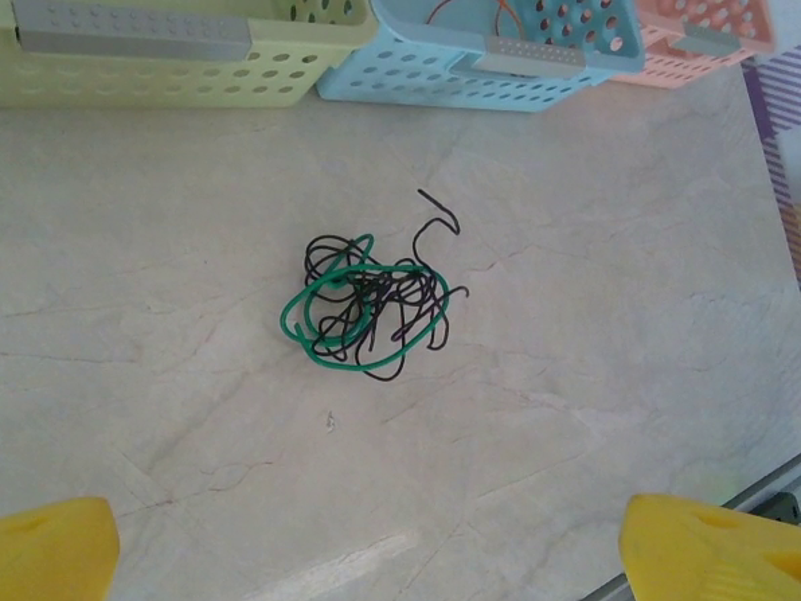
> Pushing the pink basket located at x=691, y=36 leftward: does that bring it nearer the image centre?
yes
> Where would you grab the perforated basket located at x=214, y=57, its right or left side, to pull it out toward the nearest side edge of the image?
left
